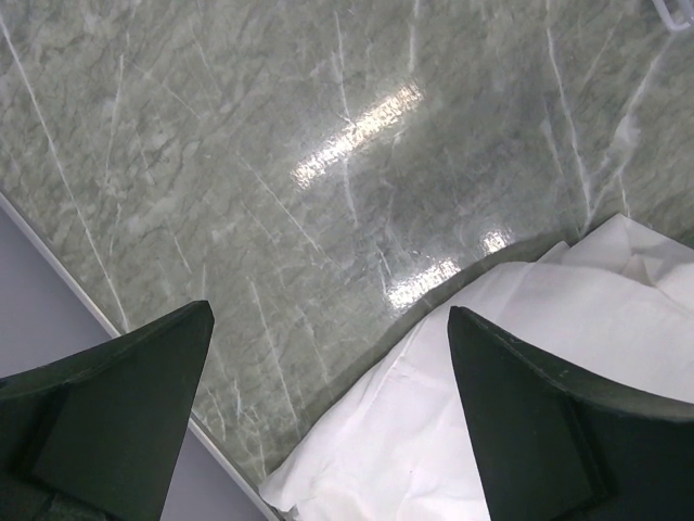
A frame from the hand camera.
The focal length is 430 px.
Input: The gripper must shift which way to line up with the white cloth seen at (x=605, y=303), left or right?
Output: right
Input: Let me know the depth of the white cloth. No need to be exact.
Output: 23 centimeters
